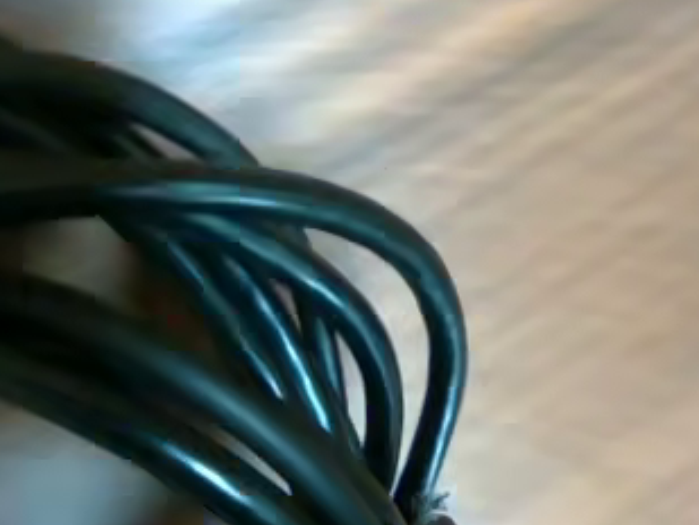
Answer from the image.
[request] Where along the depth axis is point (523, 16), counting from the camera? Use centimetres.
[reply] 10.5 cm.
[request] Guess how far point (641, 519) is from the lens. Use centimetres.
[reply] 15.4 cm.
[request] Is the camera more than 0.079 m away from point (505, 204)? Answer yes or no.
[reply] Yes.
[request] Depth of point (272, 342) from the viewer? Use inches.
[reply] 3.3 in.
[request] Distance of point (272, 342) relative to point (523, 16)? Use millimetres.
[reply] 60 mm.
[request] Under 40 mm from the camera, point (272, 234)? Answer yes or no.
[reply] No.
